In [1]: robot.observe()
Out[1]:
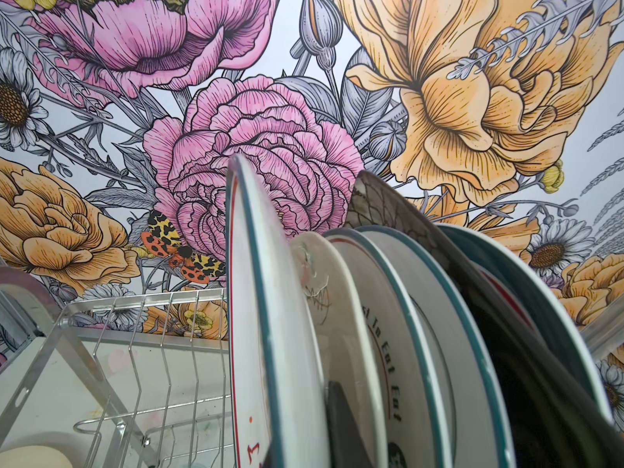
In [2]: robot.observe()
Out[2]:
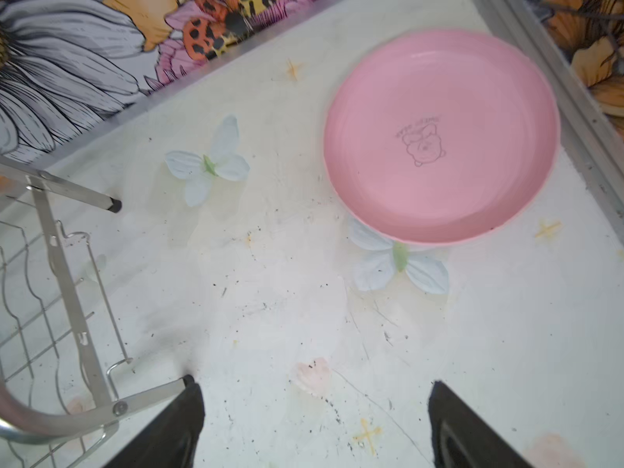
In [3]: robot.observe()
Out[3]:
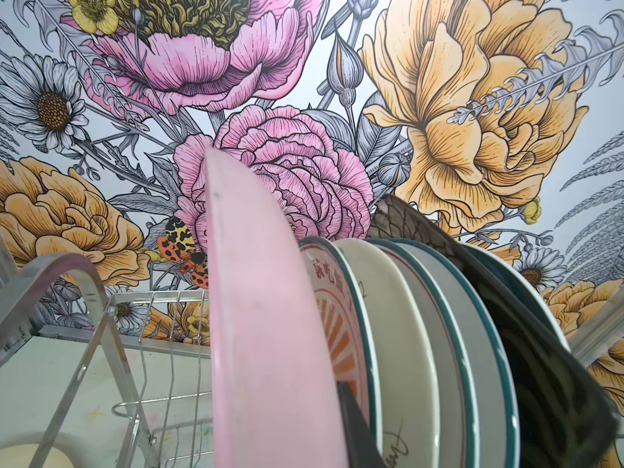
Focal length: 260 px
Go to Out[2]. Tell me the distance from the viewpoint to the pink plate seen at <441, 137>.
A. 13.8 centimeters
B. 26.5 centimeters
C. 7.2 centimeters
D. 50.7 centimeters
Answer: B
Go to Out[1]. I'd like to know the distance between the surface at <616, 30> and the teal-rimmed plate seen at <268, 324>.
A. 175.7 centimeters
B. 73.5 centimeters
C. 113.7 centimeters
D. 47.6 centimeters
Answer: D
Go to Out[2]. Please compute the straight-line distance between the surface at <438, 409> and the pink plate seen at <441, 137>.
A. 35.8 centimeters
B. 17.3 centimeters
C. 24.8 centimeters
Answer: C
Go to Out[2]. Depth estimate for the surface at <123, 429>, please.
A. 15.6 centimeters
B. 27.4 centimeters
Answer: B
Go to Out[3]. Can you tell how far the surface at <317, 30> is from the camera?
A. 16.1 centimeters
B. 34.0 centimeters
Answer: B
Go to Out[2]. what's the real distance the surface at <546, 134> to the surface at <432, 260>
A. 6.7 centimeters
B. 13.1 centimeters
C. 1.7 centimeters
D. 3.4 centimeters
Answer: B
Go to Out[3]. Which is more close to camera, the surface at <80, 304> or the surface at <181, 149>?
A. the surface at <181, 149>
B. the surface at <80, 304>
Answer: A
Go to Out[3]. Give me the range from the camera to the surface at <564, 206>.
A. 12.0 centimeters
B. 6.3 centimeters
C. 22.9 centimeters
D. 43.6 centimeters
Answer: D
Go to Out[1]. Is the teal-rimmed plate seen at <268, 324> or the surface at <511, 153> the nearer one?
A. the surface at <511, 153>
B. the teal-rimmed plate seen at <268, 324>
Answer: B
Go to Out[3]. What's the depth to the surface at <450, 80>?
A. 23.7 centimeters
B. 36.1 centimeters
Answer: B
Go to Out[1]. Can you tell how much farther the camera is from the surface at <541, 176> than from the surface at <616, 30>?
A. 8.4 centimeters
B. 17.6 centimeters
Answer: A
